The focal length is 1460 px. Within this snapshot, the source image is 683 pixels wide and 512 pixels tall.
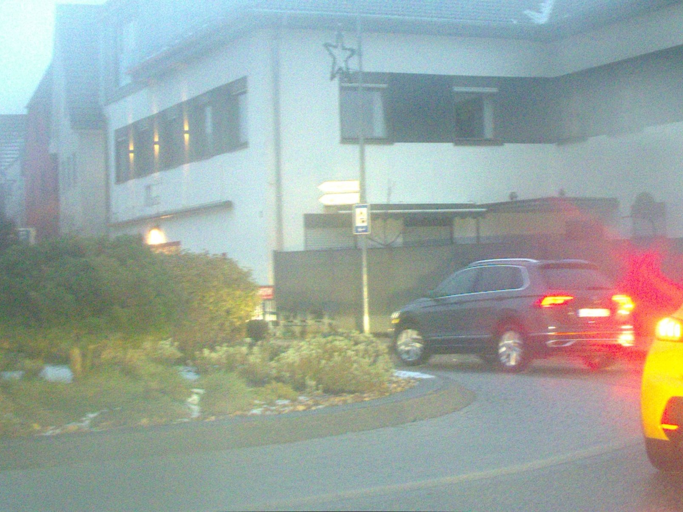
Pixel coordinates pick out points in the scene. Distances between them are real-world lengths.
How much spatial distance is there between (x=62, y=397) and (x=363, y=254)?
21.3 metres

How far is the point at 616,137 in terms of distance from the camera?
116ft

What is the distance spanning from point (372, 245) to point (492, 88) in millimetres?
7065

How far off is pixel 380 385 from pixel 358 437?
239cm

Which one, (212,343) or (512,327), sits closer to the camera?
(212,343)

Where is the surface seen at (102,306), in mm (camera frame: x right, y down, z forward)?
(-1853, 390, 11349)

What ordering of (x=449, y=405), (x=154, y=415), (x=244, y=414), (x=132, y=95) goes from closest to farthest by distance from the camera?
(x=154, y=415) → (x=244, y=414) → (x=449, y=405) → (x=132, y=95)

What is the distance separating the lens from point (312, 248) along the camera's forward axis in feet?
113

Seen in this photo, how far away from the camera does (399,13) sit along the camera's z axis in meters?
34.9

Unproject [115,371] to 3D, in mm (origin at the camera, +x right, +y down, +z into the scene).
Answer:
(-1799, 913, 11635)

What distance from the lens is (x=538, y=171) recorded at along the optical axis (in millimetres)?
36972

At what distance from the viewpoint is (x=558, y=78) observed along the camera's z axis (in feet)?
122

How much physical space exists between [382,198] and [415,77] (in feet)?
17.3

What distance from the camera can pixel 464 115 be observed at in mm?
35979

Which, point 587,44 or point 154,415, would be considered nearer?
point 154,415

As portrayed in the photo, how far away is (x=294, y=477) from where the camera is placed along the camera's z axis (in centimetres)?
922

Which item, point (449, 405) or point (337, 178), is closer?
point (449, 405)

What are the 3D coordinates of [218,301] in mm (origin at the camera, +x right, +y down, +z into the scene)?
(-1502, 550, 17866)

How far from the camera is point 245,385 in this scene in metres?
11.7

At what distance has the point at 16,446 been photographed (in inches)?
385

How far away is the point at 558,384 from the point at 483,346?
4.79 meters

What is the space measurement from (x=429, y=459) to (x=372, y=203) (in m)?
21.8

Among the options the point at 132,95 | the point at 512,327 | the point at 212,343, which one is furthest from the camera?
the point at 132,95
